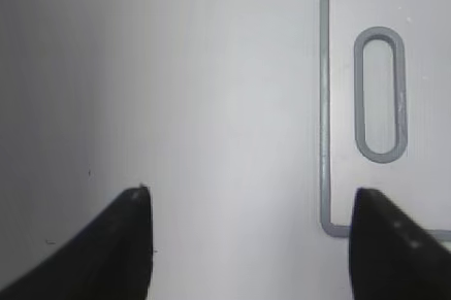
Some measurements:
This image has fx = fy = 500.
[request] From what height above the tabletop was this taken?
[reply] 0.426 m
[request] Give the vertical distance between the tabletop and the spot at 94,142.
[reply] 0.000 m
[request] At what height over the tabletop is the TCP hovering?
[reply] 0.302 m
